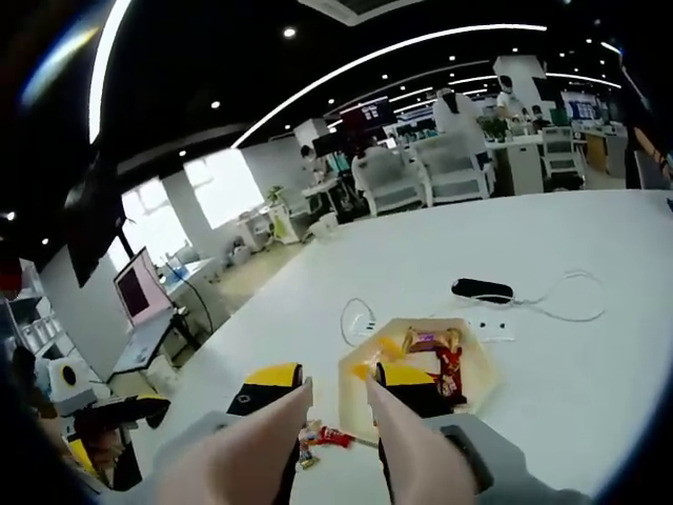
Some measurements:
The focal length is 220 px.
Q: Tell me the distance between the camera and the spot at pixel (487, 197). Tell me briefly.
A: 1.29m or so.
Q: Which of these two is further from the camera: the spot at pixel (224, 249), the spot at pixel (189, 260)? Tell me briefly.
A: the spot at pixel (224, 249)
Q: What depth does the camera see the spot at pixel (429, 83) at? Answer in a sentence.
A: The camera is 4.30m from the spot at pixel (429, 83).
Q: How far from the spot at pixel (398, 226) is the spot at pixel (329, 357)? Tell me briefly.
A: Somewhere around 0.54m.
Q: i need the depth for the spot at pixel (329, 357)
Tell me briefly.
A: Maybe 0.36m.
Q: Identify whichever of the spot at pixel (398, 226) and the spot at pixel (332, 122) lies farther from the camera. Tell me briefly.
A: The spot at pixel (332, 122), I'd say.
